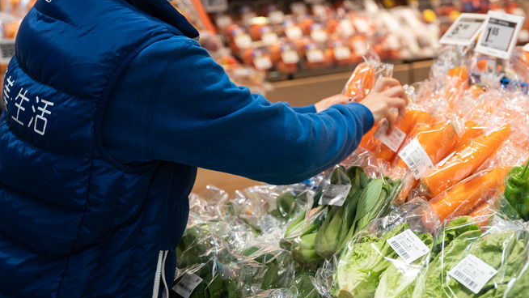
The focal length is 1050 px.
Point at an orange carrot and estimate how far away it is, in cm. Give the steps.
Location: (465, 161)
Edge pixels: (428, 188), (510, 128)
Span in pixels = sqrt((510 - 428)^2 + (188 - 128)^2) = 102 px
True span: about 17.6 cm
Distance from the camera = focal length * true span / span in pixels = 1050 * 17.6 / 102 = 181.2 cm
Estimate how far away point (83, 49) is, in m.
1.58
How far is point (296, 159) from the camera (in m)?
1.63
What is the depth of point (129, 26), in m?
1.58
